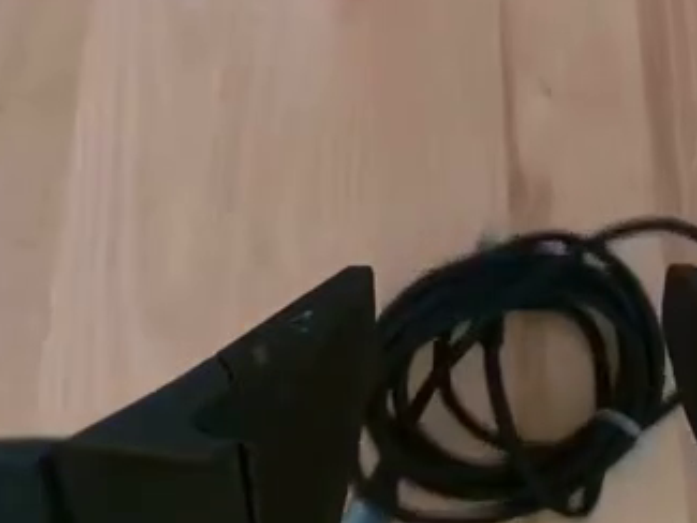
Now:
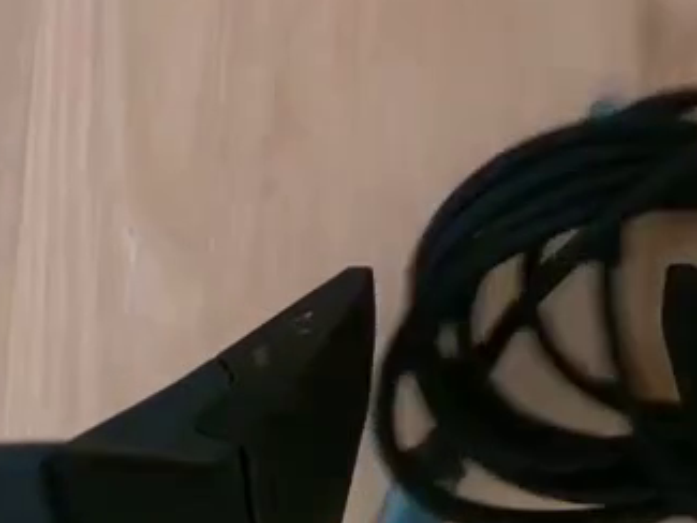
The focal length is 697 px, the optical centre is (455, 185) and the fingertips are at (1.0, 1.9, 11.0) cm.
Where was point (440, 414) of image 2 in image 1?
[383, 453]
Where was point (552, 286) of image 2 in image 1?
[455, 360]
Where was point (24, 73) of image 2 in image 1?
[52, 224]
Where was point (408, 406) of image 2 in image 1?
[365, 447]
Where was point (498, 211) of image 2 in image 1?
[422, 309]
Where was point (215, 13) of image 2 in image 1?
[210, 178]
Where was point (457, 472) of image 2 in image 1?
[395, 491]
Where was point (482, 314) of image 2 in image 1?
[412, 382]
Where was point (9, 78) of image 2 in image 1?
[39, 227]
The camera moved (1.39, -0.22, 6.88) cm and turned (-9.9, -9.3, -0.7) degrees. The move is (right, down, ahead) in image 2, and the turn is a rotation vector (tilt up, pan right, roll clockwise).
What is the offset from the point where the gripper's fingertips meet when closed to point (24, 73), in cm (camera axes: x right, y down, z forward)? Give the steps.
Same point in image 1: (52, 224)
Lens distortion: small
With the camera's turn undone = (52, 224) rotated by (9.9, 9.3, 0.7) degrees = (190, 101)
Shift in x = 190 - 24 = 166 px
Pixels from centre = 190 - 455 = -265 px
Depth = (focal length * move right - pixels from centre * move ahead) / shift = (697 * 1.39 - (-265) * 6.88) / 166 = (968.83 - (-1823.2)) / 166 = 2792.03 / 166 = 16.8 cm
Right of the camera = (x - centre x) * depth / focal length = (24 - 455) * 16.8 / 697 = -10.4 cm
Down from the camera = (y - centre y) * depth / focal length = (73 - 185) * 16.8 / 697 = -2.7 cm
From the fingertips = (right, down, depth) - fingertips = (-10.4, -2.7, 16.8) - (1.0, 1.9, 11.0) = (-11.4, -4.6, 5.8) cm
Between the fingers? no
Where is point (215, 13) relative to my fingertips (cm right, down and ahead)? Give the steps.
Same point in image 1: (210, 178)
Lens distortion: small
With the camera's turn undone = (210, 178) rotated by (9.9, 9.3, 0.7) degrees = (329, 57)
Shift in x = 329 - 215 = 114 px
Pixels from centre = 329 - 455 = -126 px
Depth = (focal length * move right - pixels from centre * move ahead) / shift = (697 * 1.39 - (-126) * 6.88) / 114 = (968.83 - (-866.88)) / 114 = 1835.71 / 114 = 16.1 cm
Right of the camera = (x - centre x) * depth / focal length = (215 - 455) * 16.1 / 697 = -5.5 cm
Down from the camera = (y - centre y) * depth / focal length = (13 - 185) * 16.1 / 697 = -4.0 cm
From the fingertips = (right, down, depth) - fingertips = (-5.5, -4.0, 16.1) - (1.0, 1.9, 11.0) = (-6.5, -5.9, 5.1) cm
Between the fingers? no
